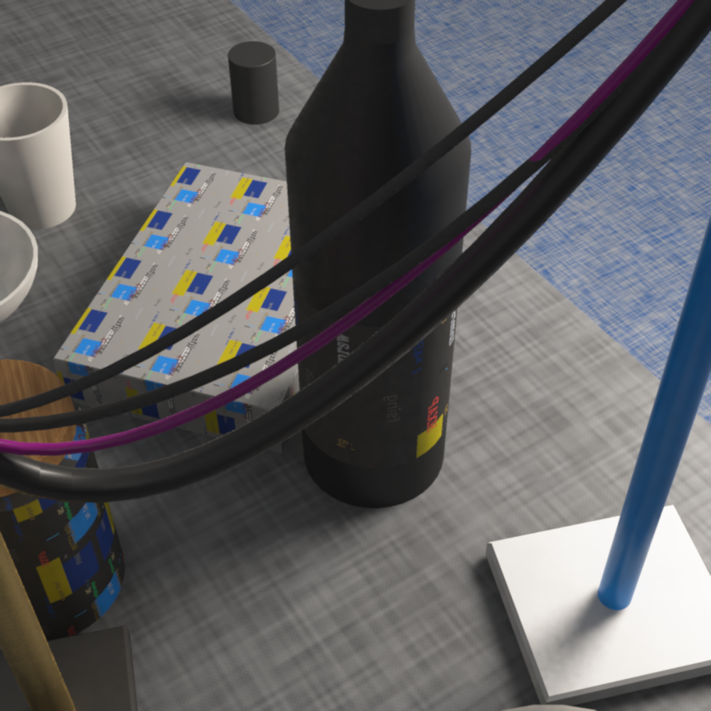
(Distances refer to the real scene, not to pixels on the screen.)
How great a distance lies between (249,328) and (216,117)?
0.30 meters

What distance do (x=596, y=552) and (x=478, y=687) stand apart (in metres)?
0.10

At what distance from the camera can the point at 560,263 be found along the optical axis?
6.560 feet

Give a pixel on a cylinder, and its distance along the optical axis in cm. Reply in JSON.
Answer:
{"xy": [254, 82], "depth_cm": 89.4}

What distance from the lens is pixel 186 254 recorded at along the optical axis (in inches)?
29.60

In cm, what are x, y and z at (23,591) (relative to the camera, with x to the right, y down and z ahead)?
(-14.2, 10.1, 47.0)

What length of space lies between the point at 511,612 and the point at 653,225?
1595 mm

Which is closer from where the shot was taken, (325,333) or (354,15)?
(325,333)

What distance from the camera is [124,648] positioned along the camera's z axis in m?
0.58

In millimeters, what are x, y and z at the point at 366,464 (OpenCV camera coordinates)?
(6, 62, 627)

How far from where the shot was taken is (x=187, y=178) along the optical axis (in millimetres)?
809

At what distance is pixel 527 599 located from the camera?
59.9 cm

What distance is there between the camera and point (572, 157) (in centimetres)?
36.0

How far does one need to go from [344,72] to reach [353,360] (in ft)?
0.46

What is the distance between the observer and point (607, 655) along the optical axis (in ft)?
1.89

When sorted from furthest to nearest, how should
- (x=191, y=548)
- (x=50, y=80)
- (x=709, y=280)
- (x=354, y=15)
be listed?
1. (x=50, y=80)
2. (x=191, y=548)
3. (x=354, y=15)
4. (x=709, y=280)

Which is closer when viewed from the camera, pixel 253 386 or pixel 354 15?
pixel 253 386

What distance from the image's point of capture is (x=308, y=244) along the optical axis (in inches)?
14.42
